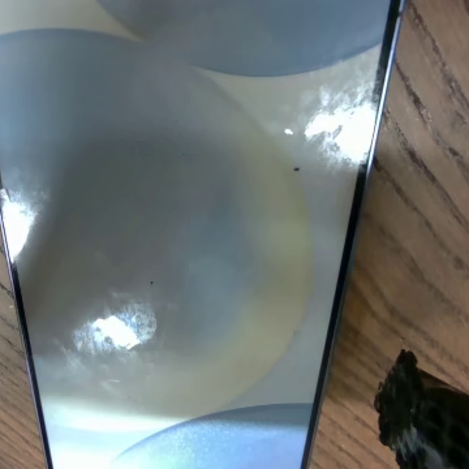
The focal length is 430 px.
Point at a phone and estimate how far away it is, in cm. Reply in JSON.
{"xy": [181, 112], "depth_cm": 8.4}
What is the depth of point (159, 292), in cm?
10.1
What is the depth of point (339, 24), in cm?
7.7
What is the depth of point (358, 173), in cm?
9.0
